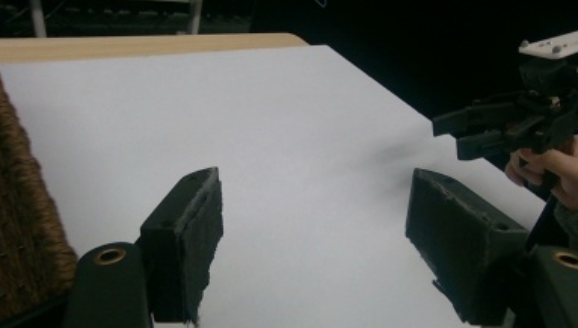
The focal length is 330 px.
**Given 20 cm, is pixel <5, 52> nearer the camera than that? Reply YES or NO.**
NO.

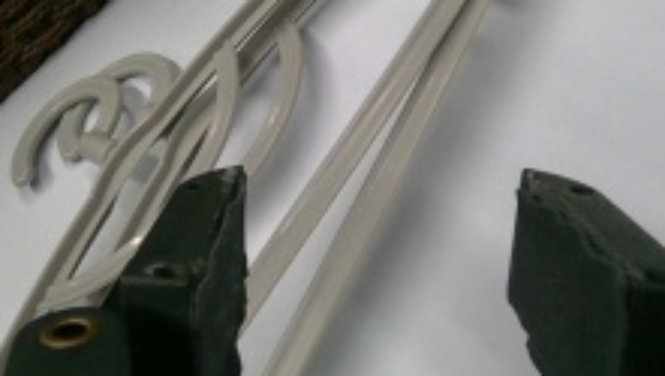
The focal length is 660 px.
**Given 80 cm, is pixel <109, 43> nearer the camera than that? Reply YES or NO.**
YES.

